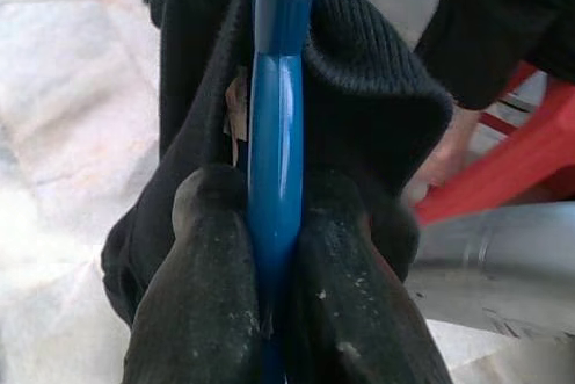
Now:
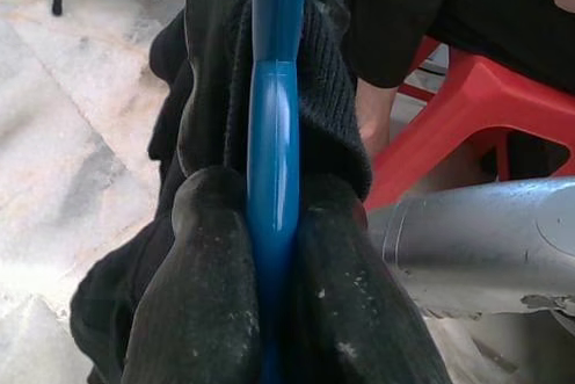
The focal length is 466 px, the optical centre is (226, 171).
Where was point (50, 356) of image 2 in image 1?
[95, 323]
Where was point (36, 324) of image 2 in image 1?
[87, 289]
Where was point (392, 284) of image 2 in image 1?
on the gripper
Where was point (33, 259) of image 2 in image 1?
[92, 228]
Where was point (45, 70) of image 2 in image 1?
[129, 53]
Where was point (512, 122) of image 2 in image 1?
out of view
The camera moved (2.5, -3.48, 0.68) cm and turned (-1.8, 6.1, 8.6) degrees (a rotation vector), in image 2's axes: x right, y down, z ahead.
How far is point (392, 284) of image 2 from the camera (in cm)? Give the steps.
Same point in image 1: it moves with the camera, so can't triangulate
Depth by eye ≈ 6.3 cm
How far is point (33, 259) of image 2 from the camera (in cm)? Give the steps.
Same point in image 1: (92, 228)
Lens distortion: small
Without the rotation = (92, 228) rotated by (1.8, -6.1, -8.6) degrees = (47, 239)
Parallax in y = 239 - 259 = -20 px
Pixels from centre = 239 - 171 = 68 px
Depth = (focal length × move down - pixels from centre × move ahead) / parallax = (466 × (-3.48) - 68 × 0.68) / (-20) = (-1621.68 - 46.24) / (-20) = -1667.92 / (-20) = 83.4 cm
